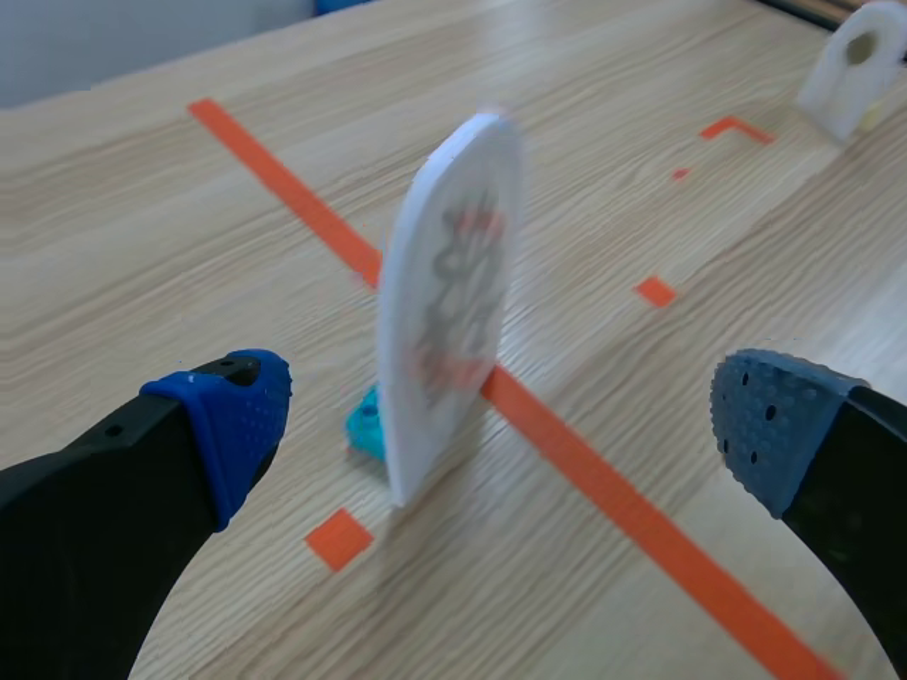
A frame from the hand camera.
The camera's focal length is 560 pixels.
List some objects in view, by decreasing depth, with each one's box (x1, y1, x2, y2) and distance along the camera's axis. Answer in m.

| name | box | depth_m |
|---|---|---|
| orange tape | [700, 116, 775, 144] | 0.430 |
| white tag with hole | [798, 1, 907, 142] | 0.404 |
| orange tape | [636, 276, 676, 307] | 0.319 |
| teal plastic object | [346, 387, 385, 462] | 0.245 |
| orange tape | [305, 509, 373, 572] | 0.225 |
| orange tape | [190, 101, 840, 680] | 0.222 |

